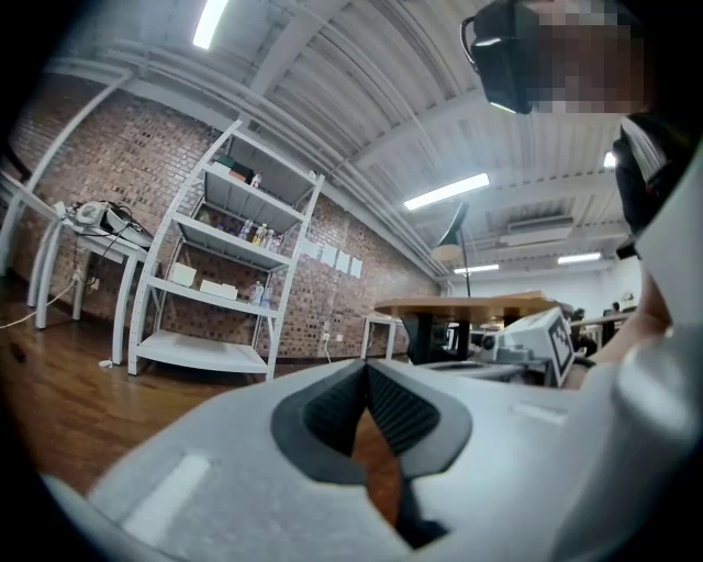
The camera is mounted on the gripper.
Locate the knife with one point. No knife in this image
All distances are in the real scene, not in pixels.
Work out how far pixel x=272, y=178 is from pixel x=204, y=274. 3.7 ft
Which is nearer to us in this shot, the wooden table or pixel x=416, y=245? The wooden table
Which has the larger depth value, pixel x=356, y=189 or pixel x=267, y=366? Pixel x=356, y=189
